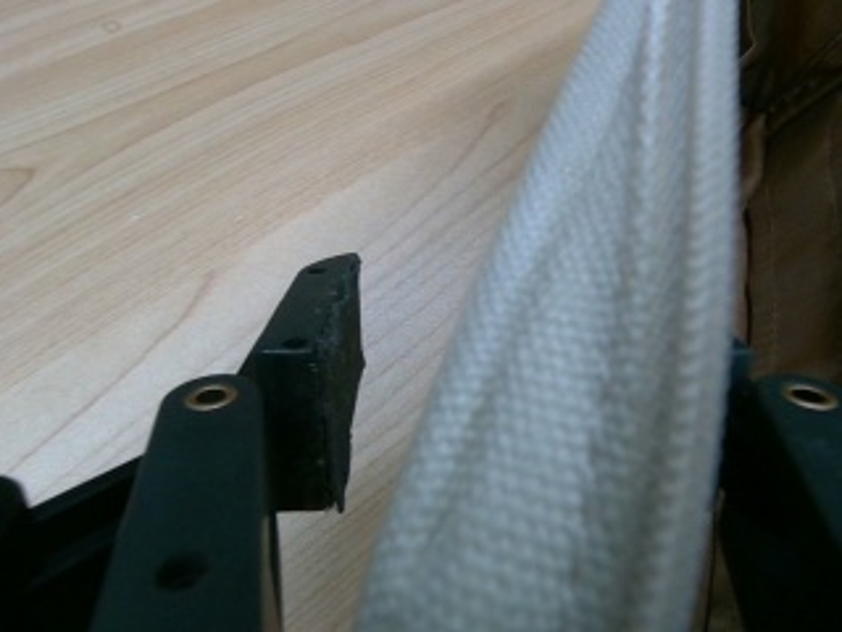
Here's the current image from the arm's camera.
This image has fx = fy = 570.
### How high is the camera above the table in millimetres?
131

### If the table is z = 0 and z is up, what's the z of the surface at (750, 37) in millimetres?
33

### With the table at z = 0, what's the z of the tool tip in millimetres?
35

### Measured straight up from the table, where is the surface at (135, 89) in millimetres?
0

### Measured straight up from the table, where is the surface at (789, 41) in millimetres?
37

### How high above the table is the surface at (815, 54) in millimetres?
39

